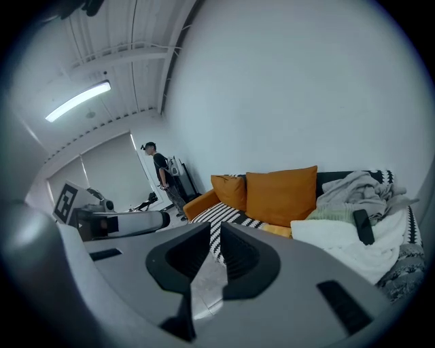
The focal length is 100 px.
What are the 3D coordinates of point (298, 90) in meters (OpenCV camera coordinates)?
(0.450, -0.468, 0.398)

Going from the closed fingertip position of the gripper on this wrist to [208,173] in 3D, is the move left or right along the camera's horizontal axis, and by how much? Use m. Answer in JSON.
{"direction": "left", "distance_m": 0.145}

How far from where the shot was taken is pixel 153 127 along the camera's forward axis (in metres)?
2.32

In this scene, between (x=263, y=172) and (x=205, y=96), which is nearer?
(x=263, y=172)

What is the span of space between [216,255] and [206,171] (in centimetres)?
130.8

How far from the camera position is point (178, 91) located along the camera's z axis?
137.5 cm

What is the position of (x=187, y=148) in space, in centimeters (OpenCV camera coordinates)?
(-62.5, -49.5, 201.2)

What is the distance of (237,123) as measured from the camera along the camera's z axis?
86.0 cm

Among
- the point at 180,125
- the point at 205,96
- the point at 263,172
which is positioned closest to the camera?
the point at 263,172

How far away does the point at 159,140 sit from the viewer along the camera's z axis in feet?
7.88

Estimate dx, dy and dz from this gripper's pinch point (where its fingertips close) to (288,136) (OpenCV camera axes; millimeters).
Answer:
(466, -292, 470)

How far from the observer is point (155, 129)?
2.35m

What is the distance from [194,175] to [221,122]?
159.6cm

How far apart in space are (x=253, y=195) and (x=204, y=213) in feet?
2.10

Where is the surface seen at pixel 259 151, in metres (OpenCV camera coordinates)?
(0.340, -0.179, 0.809)

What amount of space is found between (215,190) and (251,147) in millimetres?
616

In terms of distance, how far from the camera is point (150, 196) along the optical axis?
2.40 m

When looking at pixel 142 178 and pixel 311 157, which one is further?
pixel 142 178

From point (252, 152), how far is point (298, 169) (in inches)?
16.25

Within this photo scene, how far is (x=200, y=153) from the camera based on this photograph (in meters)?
1.66

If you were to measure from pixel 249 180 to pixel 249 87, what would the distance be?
0.71m

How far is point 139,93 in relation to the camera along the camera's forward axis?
1521 millimetres

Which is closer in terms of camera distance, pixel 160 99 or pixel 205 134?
pixel 205 134

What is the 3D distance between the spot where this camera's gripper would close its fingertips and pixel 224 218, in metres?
0.90

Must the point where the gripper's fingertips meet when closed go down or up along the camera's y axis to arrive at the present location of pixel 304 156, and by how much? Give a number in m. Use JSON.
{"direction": "up", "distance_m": 0.157}

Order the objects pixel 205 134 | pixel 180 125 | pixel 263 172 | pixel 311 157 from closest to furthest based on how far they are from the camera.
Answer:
pixel 311 157 < pixel 263 172 < pixel 205 134 < pixel 180 125

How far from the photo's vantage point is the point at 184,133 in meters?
1.84
